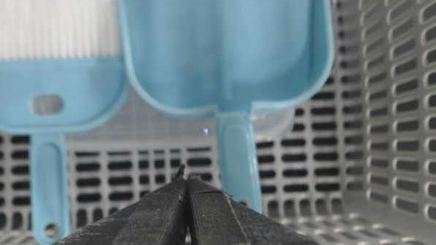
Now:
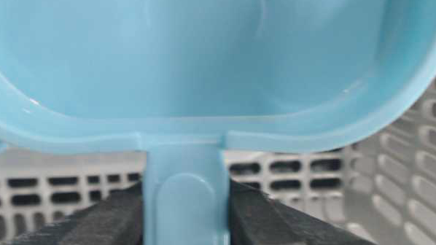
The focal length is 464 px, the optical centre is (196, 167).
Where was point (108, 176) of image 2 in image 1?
[161, 168]
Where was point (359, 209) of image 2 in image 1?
[359, 200]
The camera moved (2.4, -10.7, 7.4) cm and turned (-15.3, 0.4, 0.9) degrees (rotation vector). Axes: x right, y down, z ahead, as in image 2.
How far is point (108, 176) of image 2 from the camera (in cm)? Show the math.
Same point in image 1: (161, 168)
Lens distortion: small
Without the rotation = (161, 168) rotated by (15.3, -0.4, -0.9) degrees = (155, 42)
Disparity in y = 42 - 176 = -134 px
Pixels from centre = 42 - 167 = -125 px
Depth = (focal length * move down - pixels from centre * move ahead) / disparity = (464 * (-10.7) - (-125) * 7.4) / (-134) = (-4964.8 - (-925)) / (-134) = -4039.8 / (-134) = 30.1 cm
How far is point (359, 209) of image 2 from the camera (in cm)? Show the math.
Same point in image 1: (359, 200)
Lens distortion: small
Without the rotation = (359, 200) rotated by (15.3, -0.4, -0.9) degrees = (358, 72)
Disparity in y = 72 - 209 = -137 px
Pixels from centre = 72 - 167 = -95 px
Depth = (focal length * move down - pixels from centre * move ahead) / disparity = (464 * (-10.7) - (-95) * 7.4) / (-137) = (-4964.8 - (-703)) / (-137) = -4261.8 / (-137) = 31.1 cm
